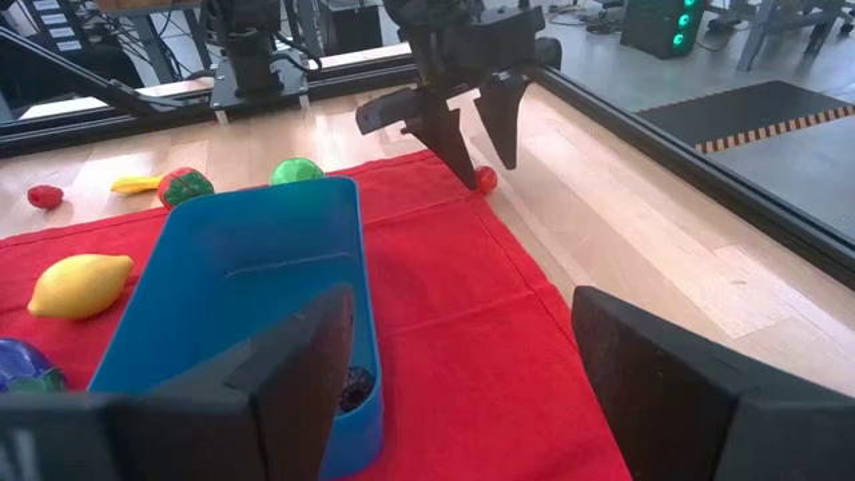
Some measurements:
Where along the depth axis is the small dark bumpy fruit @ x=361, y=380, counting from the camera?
The distance between the lens and the small dark bumpy fruit @ x=361, y=380 is 24.2 centimeters.
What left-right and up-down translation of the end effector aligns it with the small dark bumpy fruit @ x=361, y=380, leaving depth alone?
The lateral and vertical move bringing the gripper in line with the small dark bumpy fruit @ x=361, y=380 is 4.7 centimeters left and 10.3 centimeters down.
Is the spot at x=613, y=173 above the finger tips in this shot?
Yes.
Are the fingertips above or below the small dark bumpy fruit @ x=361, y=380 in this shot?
In the shot, the fingertips are above the small dark bumpy fruit @ x=361, y=380.
